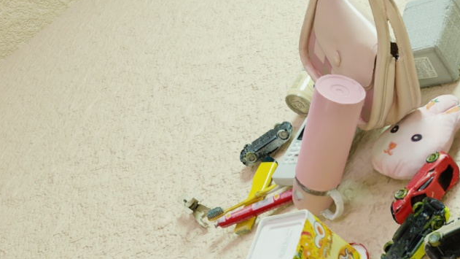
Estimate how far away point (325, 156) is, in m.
0.853
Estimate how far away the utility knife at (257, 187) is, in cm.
105.8
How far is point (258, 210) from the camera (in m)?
0.998
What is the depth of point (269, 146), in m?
1.107
